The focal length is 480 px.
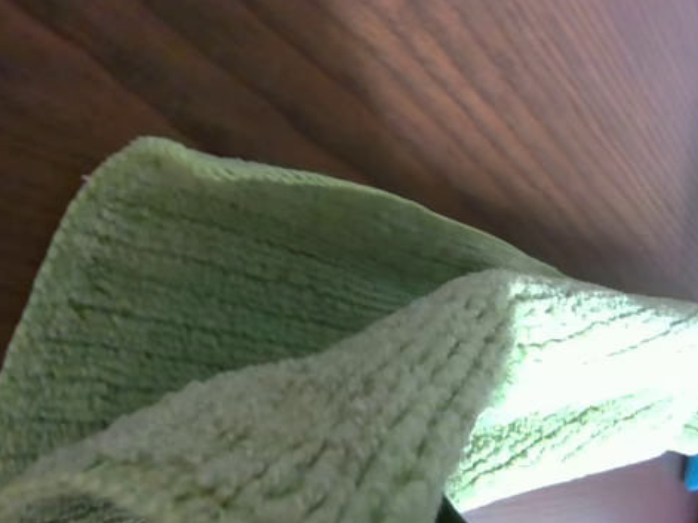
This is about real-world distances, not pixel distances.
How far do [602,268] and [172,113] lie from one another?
0.741 feet

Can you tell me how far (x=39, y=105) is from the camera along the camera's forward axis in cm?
8.6

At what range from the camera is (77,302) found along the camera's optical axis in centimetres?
8.9

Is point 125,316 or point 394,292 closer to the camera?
point 125,316

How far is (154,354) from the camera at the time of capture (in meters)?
0.096

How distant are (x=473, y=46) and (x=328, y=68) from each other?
60 millimetres

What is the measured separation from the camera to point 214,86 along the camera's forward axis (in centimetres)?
10.5

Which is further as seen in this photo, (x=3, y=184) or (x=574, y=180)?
(x=574, y=180)

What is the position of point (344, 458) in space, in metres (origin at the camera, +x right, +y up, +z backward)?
(-0.001, -0.026, -0.063)

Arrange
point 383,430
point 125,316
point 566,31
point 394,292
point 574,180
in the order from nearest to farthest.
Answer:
point 383,430, point 125,316, point 394,292, point 566,31, point 574,180

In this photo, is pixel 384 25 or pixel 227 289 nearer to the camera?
pixel 227 289

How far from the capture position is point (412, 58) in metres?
0.140

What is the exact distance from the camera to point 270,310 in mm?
110

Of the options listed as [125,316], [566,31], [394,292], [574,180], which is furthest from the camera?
[574,180]

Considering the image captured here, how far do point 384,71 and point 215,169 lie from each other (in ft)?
0.205

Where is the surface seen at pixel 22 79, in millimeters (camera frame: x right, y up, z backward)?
(-57, 32, -84)

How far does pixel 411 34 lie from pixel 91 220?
10.0cm

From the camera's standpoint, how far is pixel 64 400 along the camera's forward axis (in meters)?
0.088

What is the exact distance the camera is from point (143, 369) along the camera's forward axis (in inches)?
3.75

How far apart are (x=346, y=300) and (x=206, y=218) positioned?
0.131 ft

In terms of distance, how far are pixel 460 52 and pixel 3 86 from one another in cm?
12.3

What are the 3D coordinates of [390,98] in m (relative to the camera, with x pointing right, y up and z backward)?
(0.012, 0.046, -0.137)

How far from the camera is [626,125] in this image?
23.8cm
